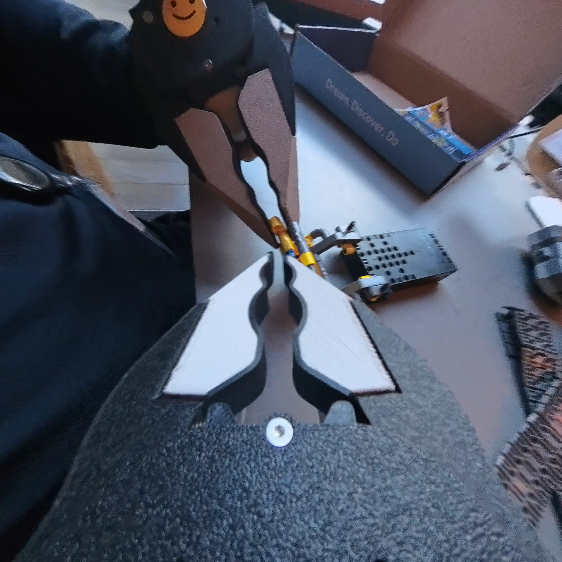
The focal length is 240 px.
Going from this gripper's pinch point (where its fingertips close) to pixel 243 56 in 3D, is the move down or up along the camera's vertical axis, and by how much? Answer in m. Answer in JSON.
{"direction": "up", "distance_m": 0.118}

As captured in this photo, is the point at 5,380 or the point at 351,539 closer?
the point at 351,539

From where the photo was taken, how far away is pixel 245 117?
0.145m

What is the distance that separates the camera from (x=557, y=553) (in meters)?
0.160

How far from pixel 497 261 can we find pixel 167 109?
0.386 meters

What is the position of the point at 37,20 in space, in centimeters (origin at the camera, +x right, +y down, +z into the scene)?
(-20.4, -21.9, 19.8)

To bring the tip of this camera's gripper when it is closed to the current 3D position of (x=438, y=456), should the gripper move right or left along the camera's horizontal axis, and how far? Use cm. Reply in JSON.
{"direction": "right", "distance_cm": 3.5}

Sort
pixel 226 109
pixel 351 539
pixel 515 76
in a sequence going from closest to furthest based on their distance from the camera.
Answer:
pixel 351 539
pixel 226 109
pixel 515 76

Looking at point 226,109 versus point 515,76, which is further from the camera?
point 515,76

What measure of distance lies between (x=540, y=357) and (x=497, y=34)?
0.507 metres

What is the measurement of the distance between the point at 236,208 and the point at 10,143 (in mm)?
164

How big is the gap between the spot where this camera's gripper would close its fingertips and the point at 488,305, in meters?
0.254

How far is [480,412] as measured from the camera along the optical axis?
0.648 feet

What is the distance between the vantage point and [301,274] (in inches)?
4.51

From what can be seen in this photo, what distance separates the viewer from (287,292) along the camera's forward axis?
0.211 m

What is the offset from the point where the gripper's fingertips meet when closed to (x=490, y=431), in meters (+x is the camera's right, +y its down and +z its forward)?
(0.170, 0.136, 0.038)

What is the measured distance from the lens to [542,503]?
0.542 ft

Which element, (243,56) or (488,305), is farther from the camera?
(488,305)

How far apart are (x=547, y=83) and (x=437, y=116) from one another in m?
0.140

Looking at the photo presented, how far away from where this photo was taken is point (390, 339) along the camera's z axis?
8.0 centimetres

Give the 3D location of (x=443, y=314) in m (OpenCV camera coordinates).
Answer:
(0.164, 0.034, 0.239)

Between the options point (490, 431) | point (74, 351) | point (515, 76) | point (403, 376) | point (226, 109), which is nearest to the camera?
point (403, 376)

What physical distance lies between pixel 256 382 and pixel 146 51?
0.193 metres

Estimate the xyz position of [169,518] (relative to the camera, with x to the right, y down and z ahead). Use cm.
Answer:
(-1.9, 4.0, 4.0)

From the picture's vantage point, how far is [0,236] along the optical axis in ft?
0.401

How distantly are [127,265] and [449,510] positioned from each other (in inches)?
8.32

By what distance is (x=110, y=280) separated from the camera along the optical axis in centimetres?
16.5
